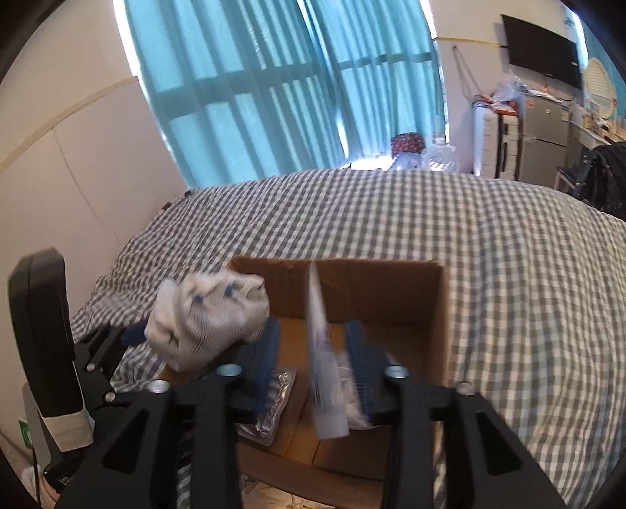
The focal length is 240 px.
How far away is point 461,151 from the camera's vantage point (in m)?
1.552

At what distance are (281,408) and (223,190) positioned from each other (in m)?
0.617

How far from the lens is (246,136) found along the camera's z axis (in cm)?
98.6

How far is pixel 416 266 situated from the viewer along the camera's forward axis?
0.182 metres

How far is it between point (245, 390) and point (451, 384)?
0.704 feet

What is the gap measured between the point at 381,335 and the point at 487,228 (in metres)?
0.223

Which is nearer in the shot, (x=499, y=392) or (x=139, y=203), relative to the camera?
(x=499, y=392)

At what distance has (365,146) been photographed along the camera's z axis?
6.503 ft

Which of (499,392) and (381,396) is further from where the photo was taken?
(499,392)

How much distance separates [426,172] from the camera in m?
0.398

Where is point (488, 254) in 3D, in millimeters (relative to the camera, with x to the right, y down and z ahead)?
(234, -10, 259)

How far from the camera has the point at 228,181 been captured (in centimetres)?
98.7

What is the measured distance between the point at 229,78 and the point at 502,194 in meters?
1.122

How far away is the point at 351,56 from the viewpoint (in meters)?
1.415

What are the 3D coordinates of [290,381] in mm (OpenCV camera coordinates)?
(-24, 130, 239)

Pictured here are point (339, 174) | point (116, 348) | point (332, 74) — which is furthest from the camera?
point (332, 74)

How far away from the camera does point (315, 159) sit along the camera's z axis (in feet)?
5.115

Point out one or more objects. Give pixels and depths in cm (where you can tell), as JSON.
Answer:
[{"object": "foil blister pack", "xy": [274, 407], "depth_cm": 22.1}, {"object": "open cardboard box", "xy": [442, 313], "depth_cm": 15.3}, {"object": "blurred white tube", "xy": [323, 364]}]
